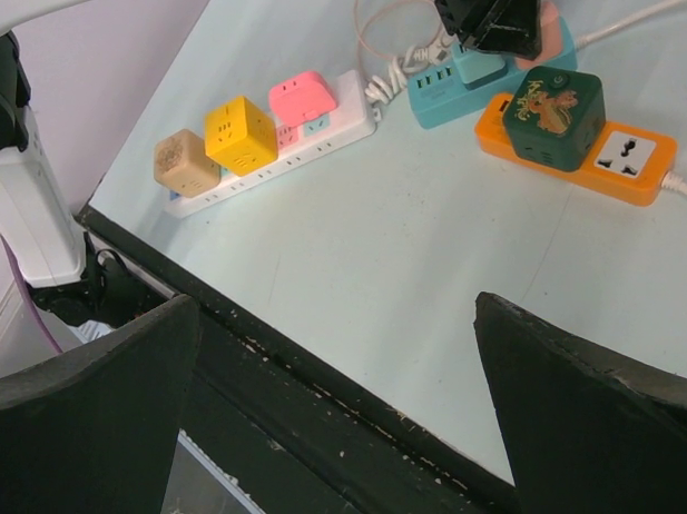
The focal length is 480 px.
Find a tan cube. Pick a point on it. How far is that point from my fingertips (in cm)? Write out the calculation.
Where the fingertips would meet: pixel (336, 303), depth ≈ 14.9 cm
Tan cube: pixel (187, 174), depth ≈ 56.0 cm
Forward = object depth - fingertip depth = 56.0 - 14.9 = 41.1 cm
Right of the fingertips ≈ -17.6 cm
Down from the fingertips ≈ -10.4 cm
Total distance = sqrt(forward^2 + right^2 + down^2) = sqrt(41.1^2 + (-17.6)^2 + (-10.4)^2) = 45.9 cm
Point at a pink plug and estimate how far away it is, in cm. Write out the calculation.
Location: (303, 101)
Opposite edges: (274, 113), (327, 86)
Apparent size = sqrt((327 - 274)^2 + (113 - 86)^2) = 59 px
Physical size ≈ 6.7 cm
Depth = focal length * physical size / apparent size = 480 * 6.7 / 59 = 54.5 cm
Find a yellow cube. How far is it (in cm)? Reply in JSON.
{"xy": [241, 127], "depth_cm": 51.9}
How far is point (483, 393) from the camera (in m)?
0.398
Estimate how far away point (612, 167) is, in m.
0.378
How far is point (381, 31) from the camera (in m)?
0.591
